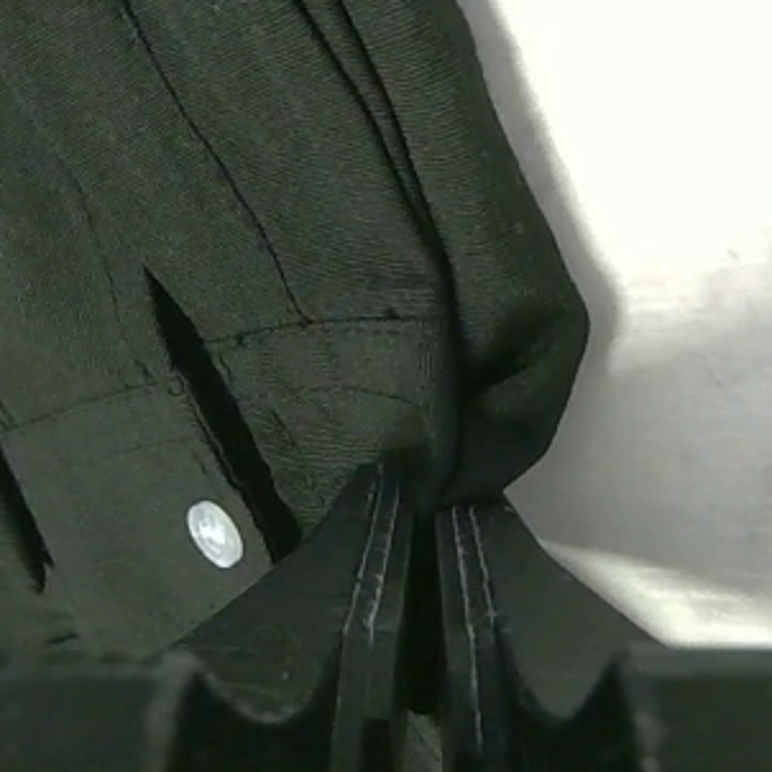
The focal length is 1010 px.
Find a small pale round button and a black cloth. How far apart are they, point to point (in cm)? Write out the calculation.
Small pale round button: pixel (216, 532), depth: about 16.3 cm
Black cloth: pixel (72, 193), depth: about 14.6 cm
Offset across the image: about 5.5 cm
Depth offset = 16.3 - 14.6 = 1.7 cm
Distance = sqrt(offset across the image^2 + depth offset^2) = sqrt(5.5^2 + 1.7^2) = 5.8 cm
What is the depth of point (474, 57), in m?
0.107
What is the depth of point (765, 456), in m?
0.120
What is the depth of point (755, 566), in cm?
13.1
